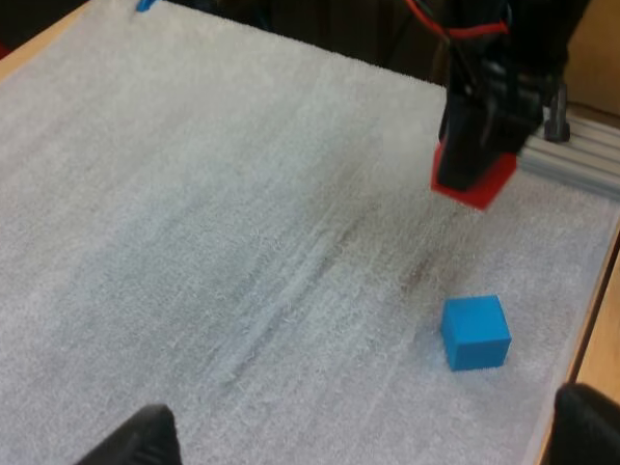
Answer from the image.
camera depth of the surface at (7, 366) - 43.9 cm.
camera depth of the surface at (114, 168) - 55.0 cm.
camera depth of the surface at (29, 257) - 49.5 cm.
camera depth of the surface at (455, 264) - 49.4 cm.
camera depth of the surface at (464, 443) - 41.0 cm.
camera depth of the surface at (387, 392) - 43.0 cm.
